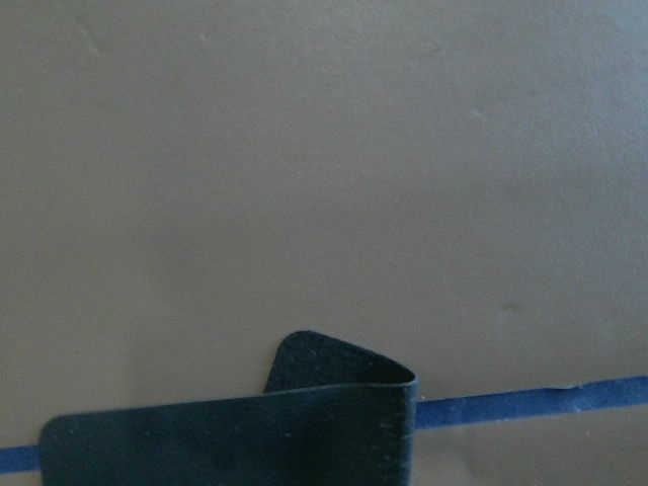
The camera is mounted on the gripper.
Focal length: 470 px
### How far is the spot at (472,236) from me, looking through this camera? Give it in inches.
7.1

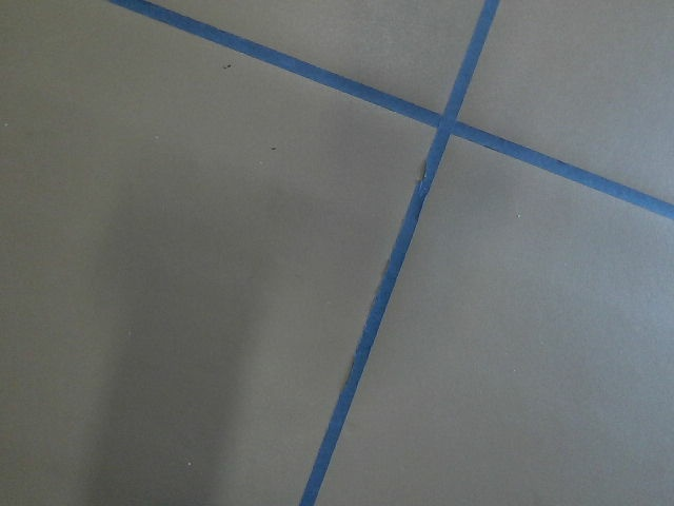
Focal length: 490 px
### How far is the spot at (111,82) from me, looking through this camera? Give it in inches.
13.3

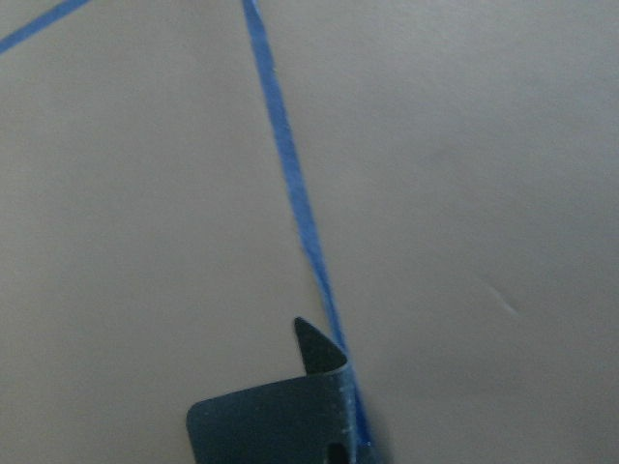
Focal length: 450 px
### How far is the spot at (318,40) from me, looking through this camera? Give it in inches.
9.0

